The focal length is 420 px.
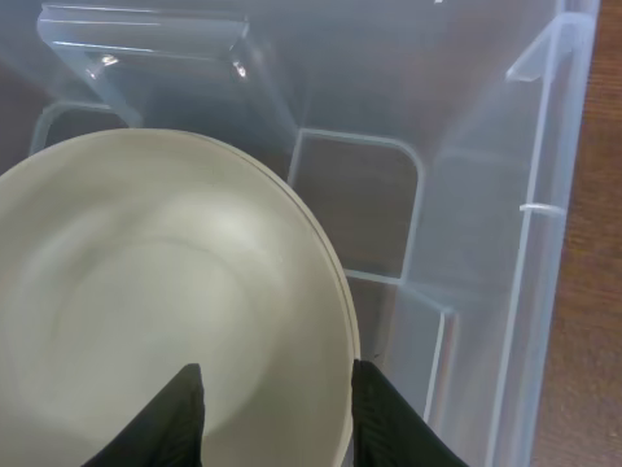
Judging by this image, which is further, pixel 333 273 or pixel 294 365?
pixel 294 365

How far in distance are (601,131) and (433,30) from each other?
0.100 meters

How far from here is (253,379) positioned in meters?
0.213

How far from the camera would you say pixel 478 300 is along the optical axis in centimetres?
22.3

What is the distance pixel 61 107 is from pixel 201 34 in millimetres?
167

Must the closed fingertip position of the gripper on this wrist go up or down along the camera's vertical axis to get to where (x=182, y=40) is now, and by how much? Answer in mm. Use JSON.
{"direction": "up", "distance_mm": 110}

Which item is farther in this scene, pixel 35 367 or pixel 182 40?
pixel 35 367

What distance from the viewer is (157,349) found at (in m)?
0.226

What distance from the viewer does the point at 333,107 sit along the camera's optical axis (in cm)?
23.9

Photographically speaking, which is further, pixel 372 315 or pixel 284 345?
pixel 372 315

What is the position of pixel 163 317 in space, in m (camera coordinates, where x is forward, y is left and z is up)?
(0.229, 0.083, -0.047)

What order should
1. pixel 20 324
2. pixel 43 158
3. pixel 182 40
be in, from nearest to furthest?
pixel 182 40, pixel 43 158, pixel 20 324

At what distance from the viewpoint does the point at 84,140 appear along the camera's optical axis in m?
0.186

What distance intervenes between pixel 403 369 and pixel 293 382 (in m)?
0.061

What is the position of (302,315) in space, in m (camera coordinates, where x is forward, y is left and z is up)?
(0.195, 0.004, -0.038)

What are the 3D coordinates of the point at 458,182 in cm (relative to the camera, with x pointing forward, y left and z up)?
(23.1, -7.7, 2.7)

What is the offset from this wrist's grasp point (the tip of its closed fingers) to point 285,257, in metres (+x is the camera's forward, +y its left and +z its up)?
(0.102, 0.002, 0.023)

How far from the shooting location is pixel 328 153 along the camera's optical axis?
240 mm

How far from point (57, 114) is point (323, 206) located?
0.189 m

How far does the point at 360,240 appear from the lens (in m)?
0.232

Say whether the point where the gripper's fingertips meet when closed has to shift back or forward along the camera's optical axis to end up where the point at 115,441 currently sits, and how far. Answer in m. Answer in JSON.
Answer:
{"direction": "back", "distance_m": 0.036}

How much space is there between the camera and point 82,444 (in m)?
0.204

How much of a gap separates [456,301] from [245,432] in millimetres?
125

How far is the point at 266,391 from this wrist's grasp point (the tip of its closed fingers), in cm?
12.2

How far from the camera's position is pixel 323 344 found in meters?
0.183

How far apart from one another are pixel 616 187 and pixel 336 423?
0.592 ft

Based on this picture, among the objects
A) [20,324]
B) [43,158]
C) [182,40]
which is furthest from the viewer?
[20,324]
